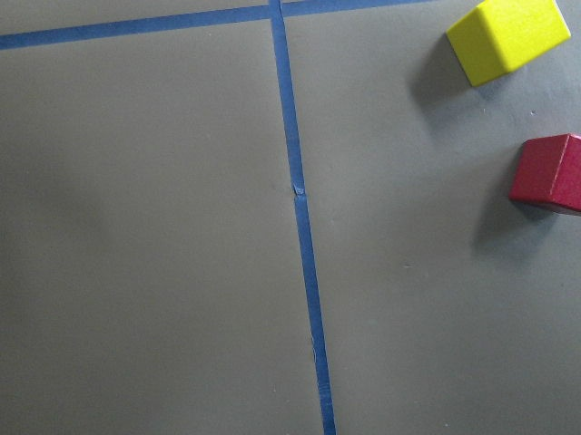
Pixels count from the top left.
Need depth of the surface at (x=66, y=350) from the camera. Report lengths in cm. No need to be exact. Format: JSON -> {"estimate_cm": 32}
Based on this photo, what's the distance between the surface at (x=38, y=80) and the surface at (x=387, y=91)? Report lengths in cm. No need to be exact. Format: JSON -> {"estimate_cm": 25}
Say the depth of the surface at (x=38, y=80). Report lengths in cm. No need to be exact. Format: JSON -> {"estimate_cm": 30}
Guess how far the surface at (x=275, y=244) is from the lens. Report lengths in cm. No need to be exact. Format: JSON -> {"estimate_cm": 32}
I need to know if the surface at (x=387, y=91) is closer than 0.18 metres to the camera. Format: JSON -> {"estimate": false}
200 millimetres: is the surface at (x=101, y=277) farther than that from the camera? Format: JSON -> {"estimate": true}
